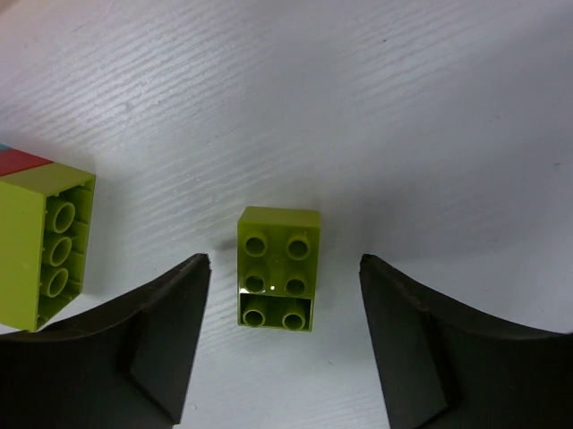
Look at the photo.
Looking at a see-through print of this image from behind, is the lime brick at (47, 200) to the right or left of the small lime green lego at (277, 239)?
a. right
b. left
a
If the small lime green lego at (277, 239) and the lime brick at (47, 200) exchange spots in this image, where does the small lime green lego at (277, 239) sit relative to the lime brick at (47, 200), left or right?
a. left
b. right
a
